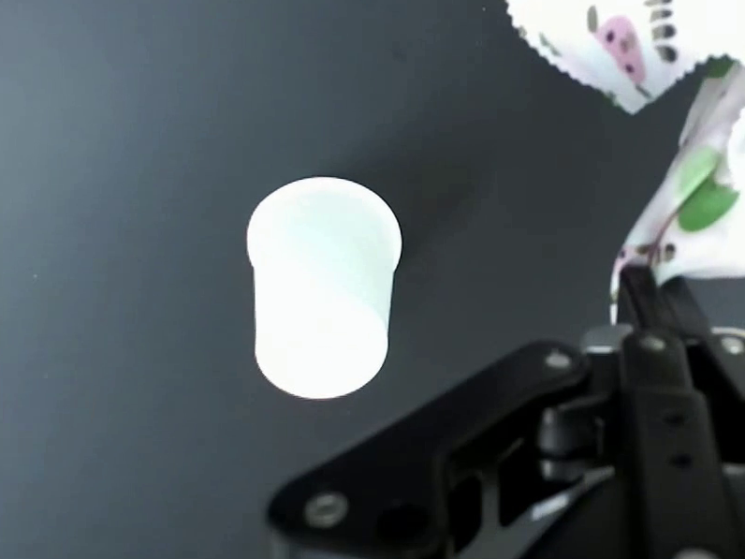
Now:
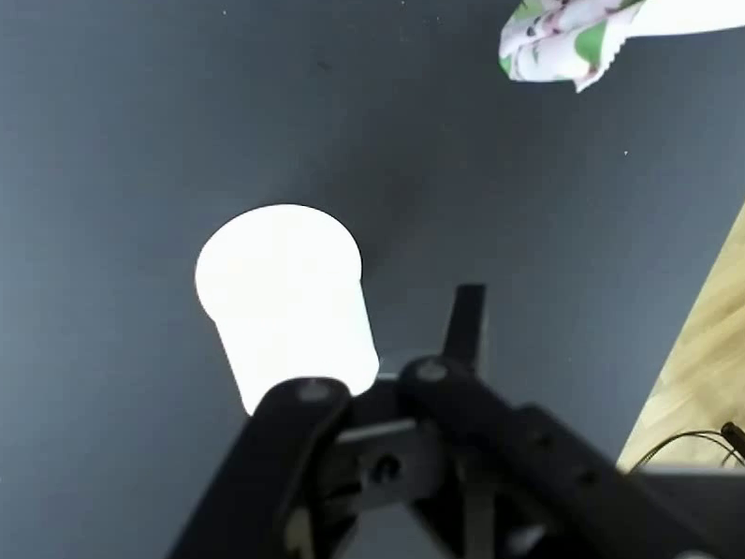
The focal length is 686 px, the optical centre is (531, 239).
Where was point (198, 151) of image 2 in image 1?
[271, 114]
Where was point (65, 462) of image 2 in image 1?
[103, 373]
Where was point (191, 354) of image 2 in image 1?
[230, 300]
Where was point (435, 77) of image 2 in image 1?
[503, 85]
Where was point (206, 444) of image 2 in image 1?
[228, 386]
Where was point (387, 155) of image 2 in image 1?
[444, 151]
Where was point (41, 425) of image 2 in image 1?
[89, 335]
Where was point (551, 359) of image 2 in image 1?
hidden
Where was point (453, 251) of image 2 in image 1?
[491, 255]
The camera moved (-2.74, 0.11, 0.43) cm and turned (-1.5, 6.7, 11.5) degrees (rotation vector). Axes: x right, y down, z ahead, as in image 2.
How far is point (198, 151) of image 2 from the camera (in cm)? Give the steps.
Match in image 1: (271, 114)
Lens distortion: small
With the camera's turn undone = (271, 114) rotated by (1.5, -6.7, -11.5) degrees = (150, 154)
Disparity in x = 150 - 198 = -48 px
Pixels from centre = 150 - 531 = -381 px
Depth = (focal length × move right - pixels from centre × move ahead) / disparity = (686 × (-2.74) - (-381) × 0.43) / (-48) = (-1879.64 - (-163.83)) / (-48) = -1715.81 / (-48) = 35.7 cm
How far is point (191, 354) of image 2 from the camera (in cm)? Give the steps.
Match in image 1: (230, 300)
Lens distortion: small
With the camera's turn undone = (230, 300) rotated by (1.5, -6.7, -11.5) degrees = (148, 356)
Disparity in x = 148 - 191 = -43 px
Pixels from centre = 148 - 531 = -383 px
Depth = (focal length × move right - pixels from centre × move ahead) / disparity = (686 × (-2.74) - (-383) × 0.43) / (-43) = (-1879.64 - (-164.69)) / (-43) = -1714.95 / (-43) = 39.9 cm
